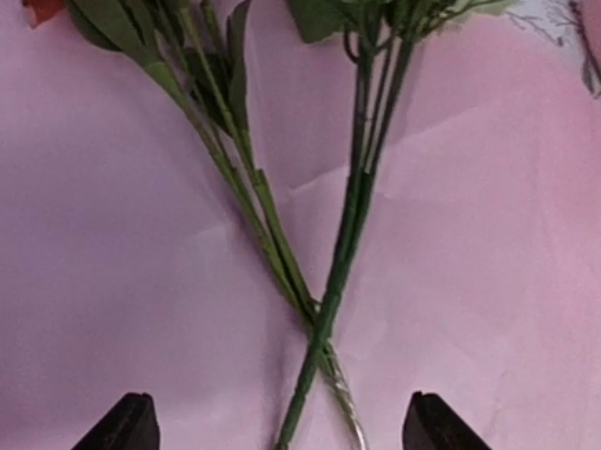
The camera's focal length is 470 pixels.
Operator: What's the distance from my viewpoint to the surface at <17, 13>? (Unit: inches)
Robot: approximately 5.6 in
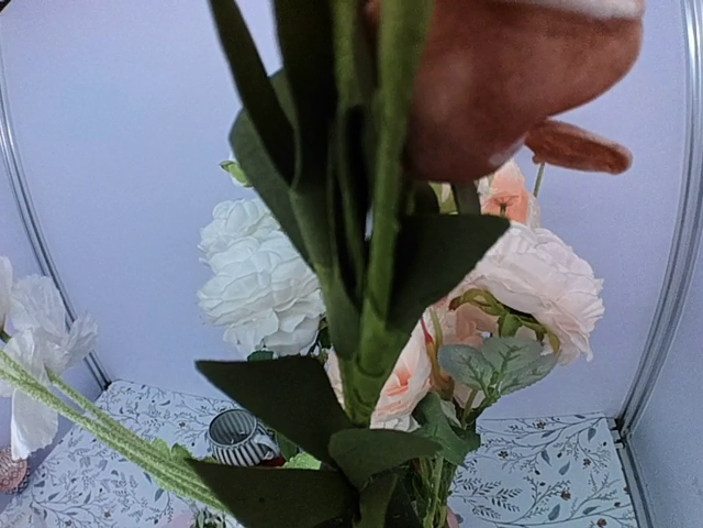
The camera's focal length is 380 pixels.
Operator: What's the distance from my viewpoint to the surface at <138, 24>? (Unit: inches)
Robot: approximately 16.3 in
